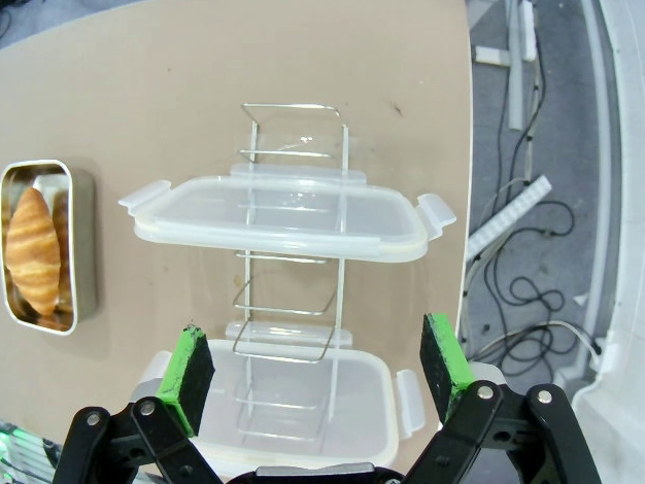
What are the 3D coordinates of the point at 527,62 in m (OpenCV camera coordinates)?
(0.850, -0.756, 1.272)

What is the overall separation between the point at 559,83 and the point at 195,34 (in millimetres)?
1541

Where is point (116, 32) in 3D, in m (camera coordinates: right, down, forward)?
(-0.248, -0.253, 0.352)

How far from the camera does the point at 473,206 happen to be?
136.6cm

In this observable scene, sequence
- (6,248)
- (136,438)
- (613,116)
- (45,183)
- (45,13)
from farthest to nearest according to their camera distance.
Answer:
(613,116) → (45,13) → (45,183) → (6,248) → (136,438)

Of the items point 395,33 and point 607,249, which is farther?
point 607,249

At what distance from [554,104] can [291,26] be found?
4.651 feet

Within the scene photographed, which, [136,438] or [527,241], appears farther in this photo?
[527,241]

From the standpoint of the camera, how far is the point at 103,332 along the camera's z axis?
1.247 ft

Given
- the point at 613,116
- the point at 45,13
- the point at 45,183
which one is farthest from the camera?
the point at 613,116

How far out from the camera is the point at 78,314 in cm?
35.2

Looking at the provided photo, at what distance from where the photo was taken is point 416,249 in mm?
232

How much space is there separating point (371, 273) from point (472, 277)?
3.892 ft

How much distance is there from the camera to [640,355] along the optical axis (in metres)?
1.040

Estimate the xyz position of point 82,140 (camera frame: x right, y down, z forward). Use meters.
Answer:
(-0.279, -0.119, 0.362)

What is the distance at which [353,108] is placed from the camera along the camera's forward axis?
35.1 centimetres

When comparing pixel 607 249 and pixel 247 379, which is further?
pixel 607 249

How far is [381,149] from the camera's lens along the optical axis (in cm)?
35.3

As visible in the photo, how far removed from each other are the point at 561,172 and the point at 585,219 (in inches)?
9.38

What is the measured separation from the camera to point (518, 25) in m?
1.232

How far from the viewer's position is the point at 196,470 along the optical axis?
0.069m

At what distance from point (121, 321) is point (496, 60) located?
1512 mm

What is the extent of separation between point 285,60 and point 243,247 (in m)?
0.227
